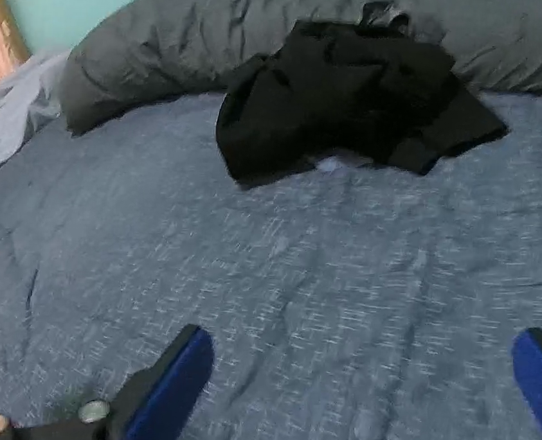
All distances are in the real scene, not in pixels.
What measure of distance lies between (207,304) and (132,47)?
24.93 inches

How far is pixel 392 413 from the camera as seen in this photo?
0.727 ft

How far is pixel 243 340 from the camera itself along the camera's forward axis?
304 millimetres

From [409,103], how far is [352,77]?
0.263ft

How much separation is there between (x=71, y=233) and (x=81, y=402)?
0.944 feet

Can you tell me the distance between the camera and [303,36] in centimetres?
43.7

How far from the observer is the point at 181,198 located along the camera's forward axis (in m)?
0.49

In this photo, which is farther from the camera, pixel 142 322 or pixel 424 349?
pixel 142 322

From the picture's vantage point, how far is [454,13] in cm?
49.2

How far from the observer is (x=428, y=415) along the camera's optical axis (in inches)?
8.33

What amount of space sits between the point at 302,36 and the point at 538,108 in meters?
0.33

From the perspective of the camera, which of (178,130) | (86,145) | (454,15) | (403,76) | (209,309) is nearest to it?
(209,309)

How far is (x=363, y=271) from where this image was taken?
0.32m

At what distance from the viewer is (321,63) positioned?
0.41 meters

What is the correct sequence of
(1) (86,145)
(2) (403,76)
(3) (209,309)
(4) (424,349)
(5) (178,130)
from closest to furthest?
(4) (424,349)
(3) (209,309)
(2) (403,76)
(5) (178,130)
(1) (86,145)

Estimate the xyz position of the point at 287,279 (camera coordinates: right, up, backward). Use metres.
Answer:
(0.014, -0.051, -0.342)

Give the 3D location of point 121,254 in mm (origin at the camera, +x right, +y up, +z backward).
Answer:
(-177, -39, -440)

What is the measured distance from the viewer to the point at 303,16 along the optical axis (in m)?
0.63

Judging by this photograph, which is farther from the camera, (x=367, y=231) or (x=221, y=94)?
(x=221, y=94)

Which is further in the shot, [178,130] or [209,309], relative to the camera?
[178,130]

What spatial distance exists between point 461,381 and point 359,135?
29.7cm

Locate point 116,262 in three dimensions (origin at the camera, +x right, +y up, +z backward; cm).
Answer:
(-18.2, -4.8, -43.2)

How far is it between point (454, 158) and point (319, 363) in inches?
10.95
